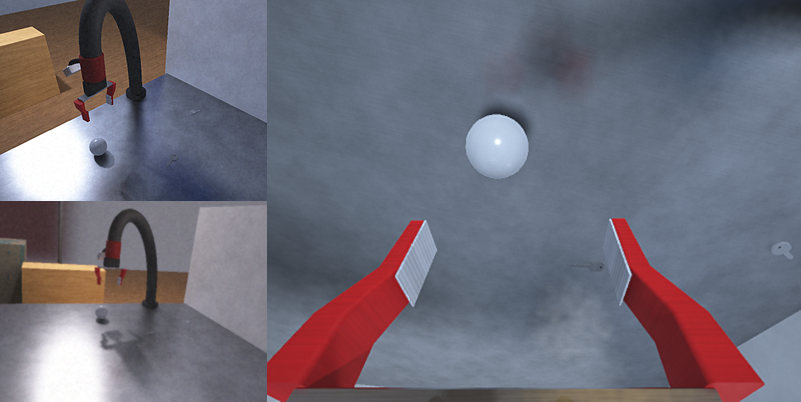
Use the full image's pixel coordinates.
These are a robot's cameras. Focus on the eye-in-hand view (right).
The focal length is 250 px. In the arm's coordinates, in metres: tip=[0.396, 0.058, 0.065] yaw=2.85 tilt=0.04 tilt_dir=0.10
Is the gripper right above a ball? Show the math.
Ball: pixel (497, 146)
Going straight down, the gripper lands at: (532, 126)
Gap right in the picture ≈ -0.025 m
Gap up in the picture ≈ 0.005 m (as if seen from straight overhead; perspective puts the point's pixel below the landing spot)
Picture right, in the arm's axes = (cos(yaw), sin(yaw)) = (cos(2.85), sin(2.85)) = (-0.958, 0.287)
Picture up, in the arm's axes = (-sin(yaw), cos(yaw)) = (-0.287, -0.958)
Move = gap right × picture right + gap up × picture up = -0.025 × (-0.958, 0.287) + 0.005 × (-0.287, -0.958) = (0.023, -0.012) m
Target = tip + move = (0.396, 0.058) + (0.023, -0.012) = (0.419, 0.046) m
Distance to move = √(0.023² + (-0.012)²) = 0.026 m
Lined up (within 0.02 m)? 0.026 ≥ 0.02, so no
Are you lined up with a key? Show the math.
Key: pixel (781, 249)
Going straight down, the gripper lands at: (532, 126)
Gap right in the picture ≈ 0.328 m
Gap up in the picture ≈ -0.167 m
Picture right, in the arm's axes = (cos(yaw), sin(yaw)) = (cos(2.85), sin(2.85)) = (-0.958, 0.287)
Picture up, in the arm's axes = (-sin(yaw), cos(yaw)) = (-0.287, -0.958)
Move = gap right × picture right + gap up × picture up = 0.328 × (-0.958, 0.287) + (-0.167) × (-0.287, -0.958) = (-0.266, 0.254) m
Target = tip + move = (0.396, 0.058) + (-0.266, 0.254) = (0.130, 0.312) m
Distance to move = √((-0.266)² + 0.254²) = 0.368 m
Lined up (within 0.02 m)? 0.368 ≥ 0.02, so no
